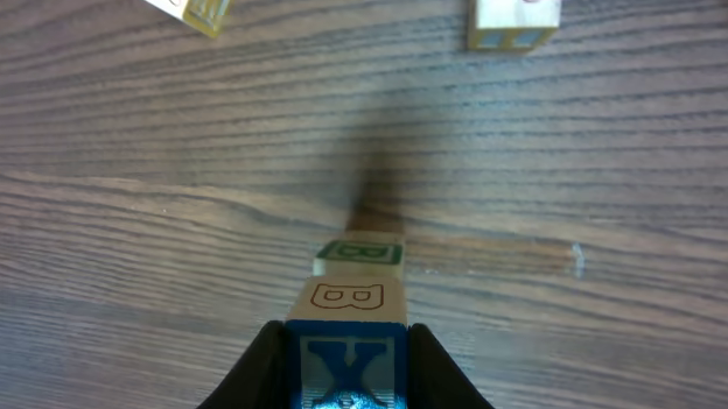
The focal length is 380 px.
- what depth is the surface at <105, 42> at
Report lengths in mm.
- 191 mm
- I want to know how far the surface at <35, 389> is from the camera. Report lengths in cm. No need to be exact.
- 23 cm
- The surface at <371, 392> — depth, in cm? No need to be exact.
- 8 cm
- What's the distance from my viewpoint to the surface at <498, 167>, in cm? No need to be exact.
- 17 cm
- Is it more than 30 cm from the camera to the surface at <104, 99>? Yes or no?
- No
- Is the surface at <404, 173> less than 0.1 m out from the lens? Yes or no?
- No
